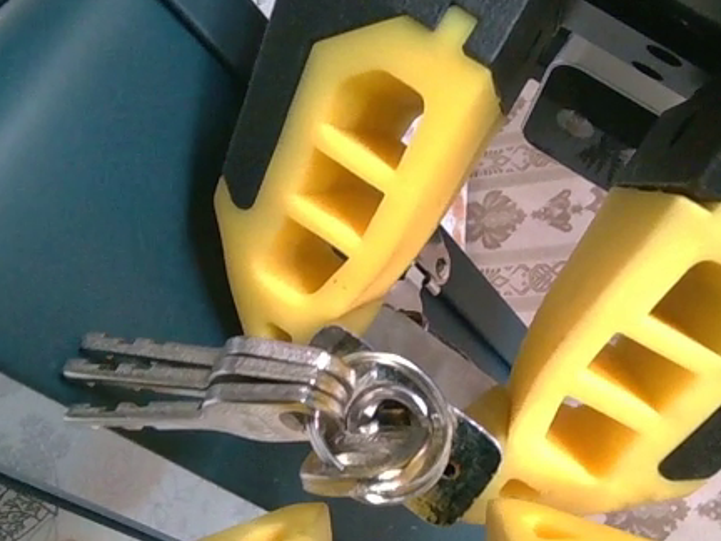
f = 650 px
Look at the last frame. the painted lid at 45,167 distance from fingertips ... 69 mm
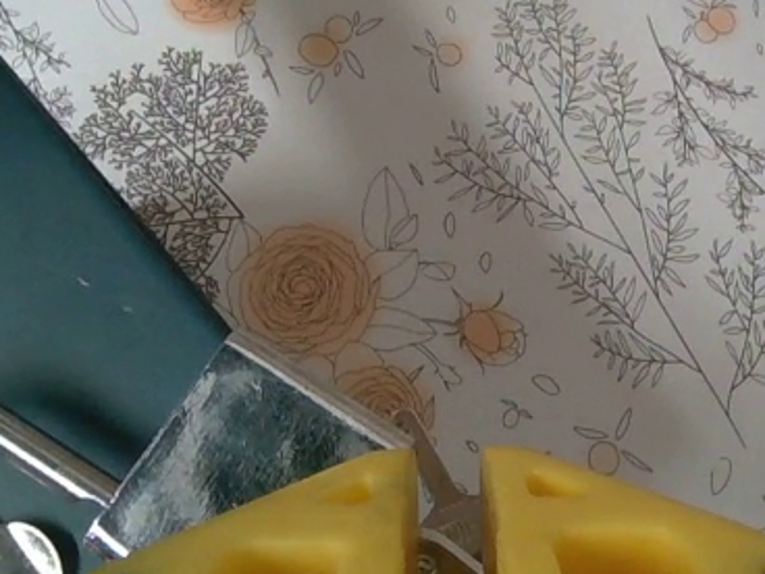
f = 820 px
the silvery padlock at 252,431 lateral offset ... left 23 mm
